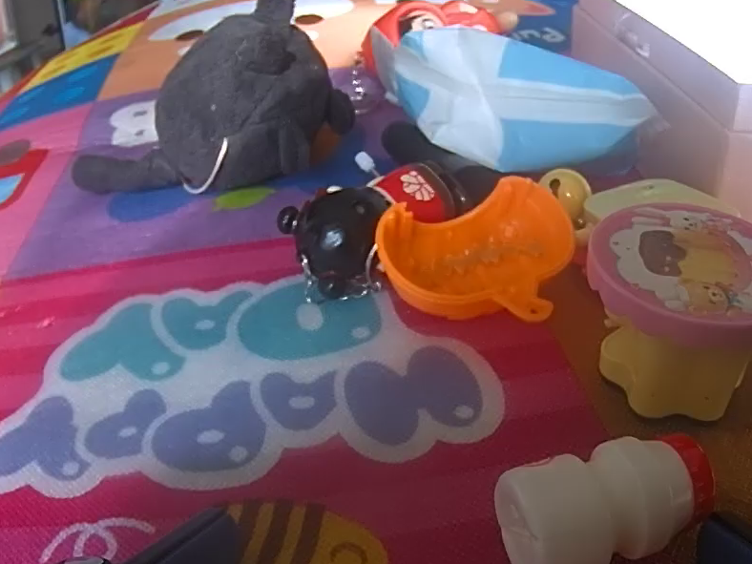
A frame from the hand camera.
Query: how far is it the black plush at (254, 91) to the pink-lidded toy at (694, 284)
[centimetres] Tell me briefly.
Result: Somewhere around 18.4 cm.
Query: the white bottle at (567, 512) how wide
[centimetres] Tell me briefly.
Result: Around 2.1 cm, I'd say.
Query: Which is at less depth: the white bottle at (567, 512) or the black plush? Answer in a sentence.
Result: The white bottle sits closer.
